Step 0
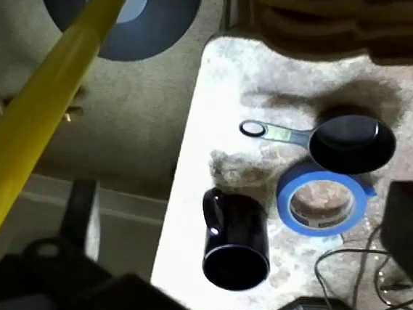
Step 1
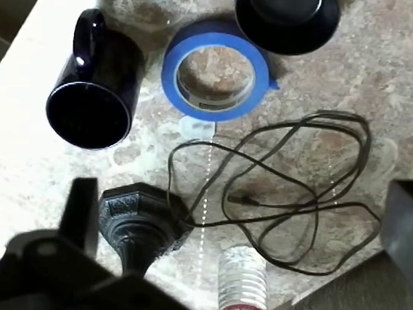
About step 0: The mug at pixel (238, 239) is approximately 7.6 cm in width.
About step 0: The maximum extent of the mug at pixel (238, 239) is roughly 12.3 cm.
